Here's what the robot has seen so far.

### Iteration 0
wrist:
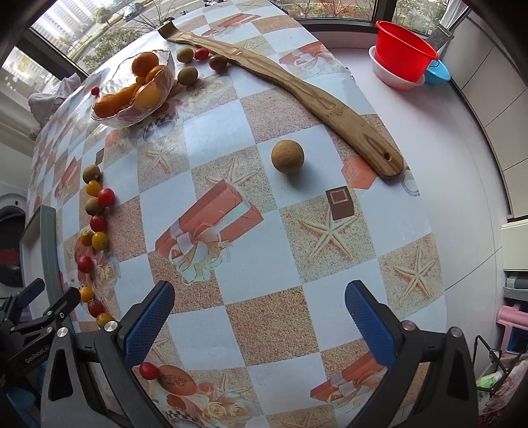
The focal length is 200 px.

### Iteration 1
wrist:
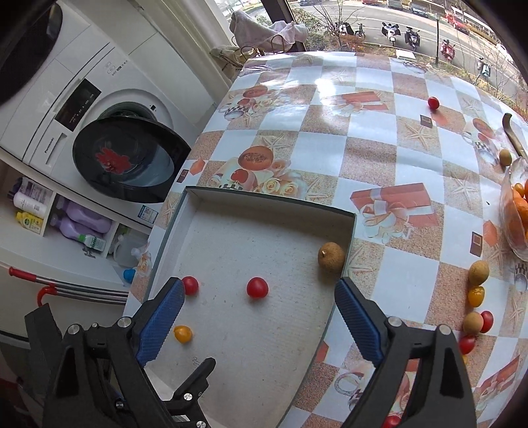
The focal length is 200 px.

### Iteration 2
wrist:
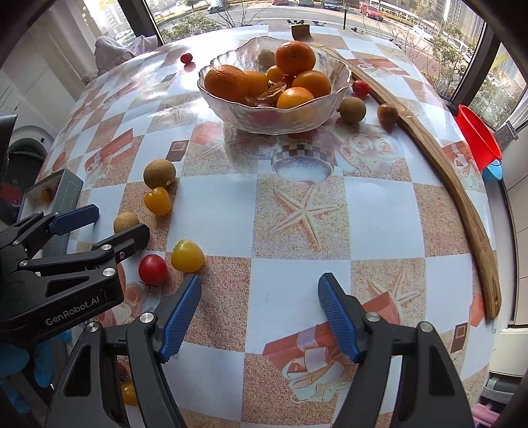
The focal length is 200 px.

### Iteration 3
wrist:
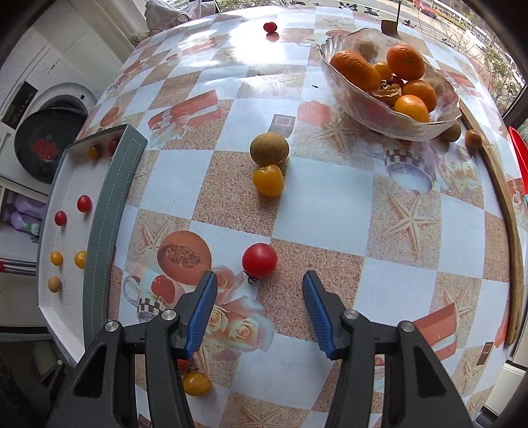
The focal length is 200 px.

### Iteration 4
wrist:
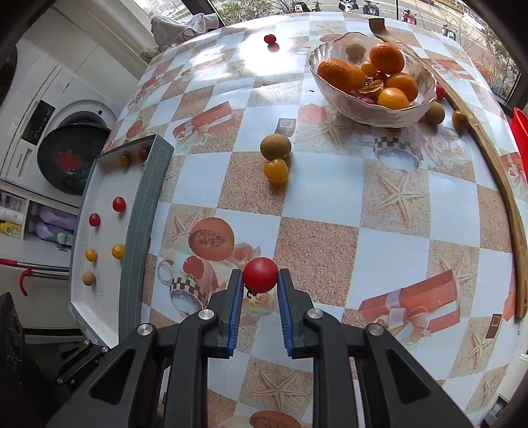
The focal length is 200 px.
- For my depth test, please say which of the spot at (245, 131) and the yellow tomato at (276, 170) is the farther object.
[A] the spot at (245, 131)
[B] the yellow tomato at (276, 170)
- [A]
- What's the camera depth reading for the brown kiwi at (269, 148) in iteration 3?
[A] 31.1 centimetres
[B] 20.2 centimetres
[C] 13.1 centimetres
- [C]
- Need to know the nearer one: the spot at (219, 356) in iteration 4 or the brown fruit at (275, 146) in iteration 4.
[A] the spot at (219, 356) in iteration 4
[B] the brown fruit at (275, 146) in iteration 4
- [A]
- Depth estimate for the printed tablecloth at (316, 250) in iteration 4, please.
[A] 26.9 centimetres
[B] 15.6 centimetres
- [B]
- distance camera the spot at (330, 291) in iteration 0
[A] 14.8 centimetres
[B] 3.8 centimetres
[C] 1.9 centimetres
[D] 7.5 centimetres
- [A]
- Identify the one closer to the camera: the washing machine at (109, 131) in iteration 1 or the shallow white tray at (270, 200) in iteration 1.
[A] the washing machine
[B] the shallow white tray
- [B]
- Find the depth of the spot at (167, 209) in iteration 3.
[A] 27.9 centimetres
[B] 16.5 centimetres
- [B]
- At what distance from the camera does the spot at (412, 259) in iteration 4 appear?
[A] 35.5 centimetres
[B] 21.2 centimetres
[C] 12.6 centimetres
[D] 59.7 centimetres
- [C]
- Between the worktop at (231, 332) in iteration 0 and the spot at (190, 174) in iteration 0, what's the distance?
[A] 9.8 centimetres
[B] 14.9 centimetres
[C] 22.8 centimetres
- [B]
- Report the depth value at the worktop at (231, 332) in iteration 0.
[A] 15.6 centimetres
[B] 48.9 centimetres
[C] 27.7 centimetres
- [A]
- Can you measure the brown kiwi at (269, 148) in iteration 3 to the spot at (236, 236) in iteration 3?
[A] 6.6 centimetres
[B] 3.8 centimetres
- [A]
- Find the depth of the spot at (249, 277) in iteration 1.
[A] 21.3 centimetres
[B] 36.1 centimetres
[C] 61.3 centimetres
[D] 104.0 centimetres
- [A]
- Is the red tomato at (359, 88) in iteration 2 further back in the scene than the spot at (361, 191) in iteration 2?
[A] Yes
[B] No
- [A]
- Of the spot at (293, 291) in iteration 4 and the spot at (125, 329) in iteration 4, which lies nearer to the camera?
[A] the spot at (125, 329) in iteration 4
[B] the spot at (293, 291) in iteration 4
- [B]
